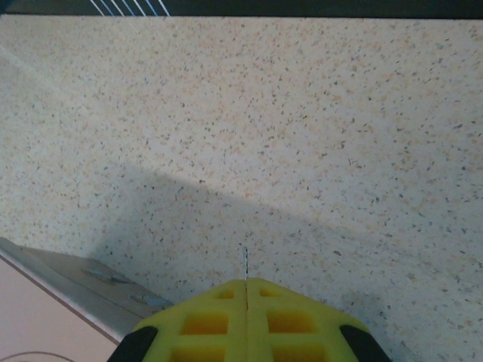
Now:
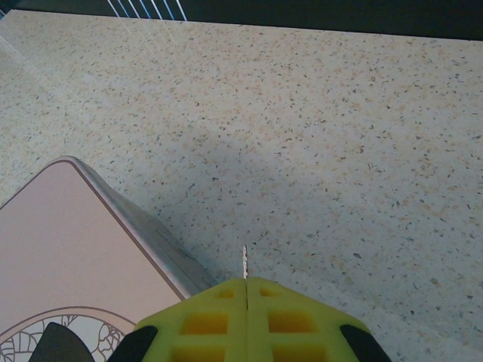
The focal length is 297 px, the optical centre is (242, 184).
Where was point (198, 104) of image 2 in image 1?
[183, 105]
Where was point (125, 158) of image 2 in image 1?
[118, 164]
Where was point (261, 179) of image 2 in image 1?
[245, 180]
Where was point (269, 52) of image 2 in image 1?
[251, 45]
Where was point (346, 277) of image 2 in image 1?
[327, 274]
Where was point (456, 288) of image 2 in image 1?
[431, 282]
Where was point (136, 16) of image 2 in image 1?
[120, 14]
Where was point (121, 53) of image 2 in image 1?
[109, 55]
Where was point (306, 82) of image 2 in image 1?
[288, 76]
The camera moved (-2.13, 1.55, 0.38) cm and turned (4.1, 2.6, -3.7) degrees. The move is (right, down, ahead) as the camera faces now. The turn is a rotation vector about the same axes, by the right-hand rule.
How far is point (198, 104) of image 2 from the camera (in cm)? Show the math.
Match in image 1: (183, 105)
Lens distortion: small
With the camera's turn undone = (183, 105) rotated by (-4.1, -2.6, 3.7) degrees = (175, 123)
Parallax in x = 175 − 198 = -23 px
Pixels from centre = 175 − 242 = -67 px
Depth = (focal length × move right − pixels from centre × move ahead) ÷ parallax = (297 × (-2.13) − (-67) × 0.38) ÷ (-23) = (-632.61 − (-25.46)) ÷ (-23) = -607.15 ÷ (-23) = 26.4 cm
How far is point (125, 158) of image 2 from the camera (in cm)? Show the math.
Match in image 1: (118, 164)
Lens distortion: small
With the camera's turn undone = (118, 164) rotated by (-4.1, -2.6, 3.7) degrees = (103, 177)
Parallax in x = 103 − 125 = -22 px
Pixels from centre = 103 − 242 = -139 px
Depth = (focal length × move right − pixels from centre × move ahead) ÷ parallax = (297 × (-2.13) − (-139) × 0.38) ÷ (-22) = (-632.61 − (-52.82)) ÷ (-22) = -579.79 ÷ (-22) = 26.4 cm
